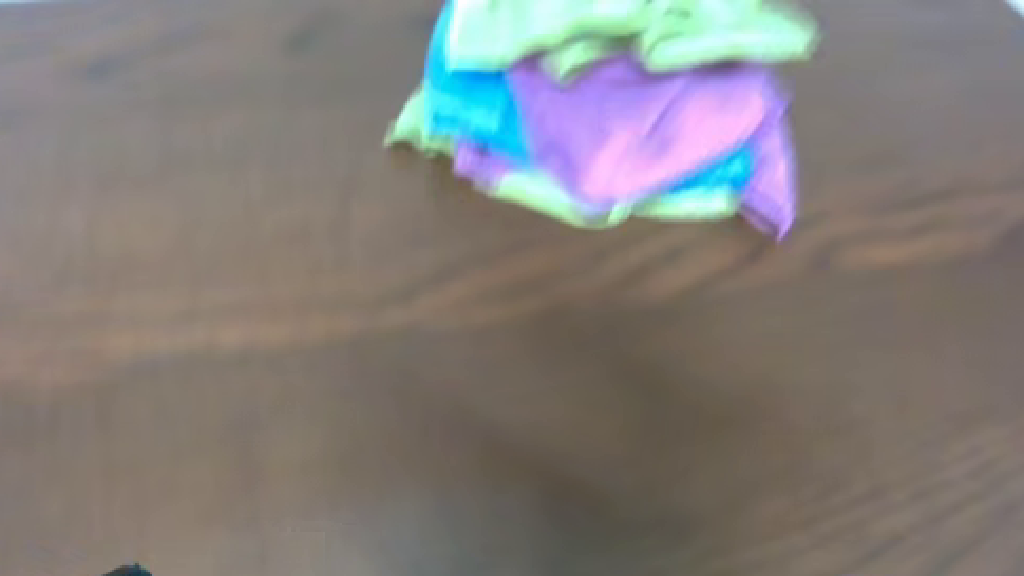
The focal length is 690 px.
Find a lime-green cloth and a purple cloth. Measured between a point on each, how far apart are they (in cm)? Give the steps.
Lime-green cloth: pixel (683, 32), depth ≈ 32.8 cm
Purple cloth: pixel (630, 127), depth ≈ 34.5 cm
Gap in the image plane ≈ 4.6 cm
Depth gap = 34.5 - 32.8 = 1.7 cm
Straight-line distance = √(gap in the image plane² + depth gap²) = √(4.6² + 1.7²) = 4.9 cm
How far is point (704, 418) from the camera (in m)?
0.31
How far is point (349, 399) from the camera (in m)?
0.32
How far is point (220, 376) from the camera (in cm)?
32.2
